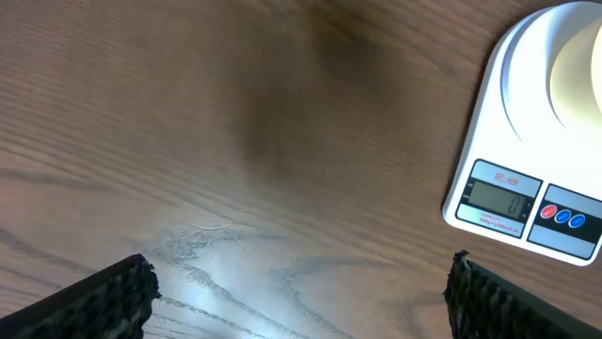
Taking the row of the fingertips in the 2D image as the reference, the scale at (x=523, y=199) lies above it.
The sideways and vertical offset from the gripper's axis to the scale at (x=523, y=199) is 19.3 cm right and 6.7 cm down.
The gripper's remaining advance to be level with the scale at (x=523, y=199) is 15.6 cm.
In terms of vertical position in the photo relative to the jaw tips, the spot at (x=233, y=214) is further up.
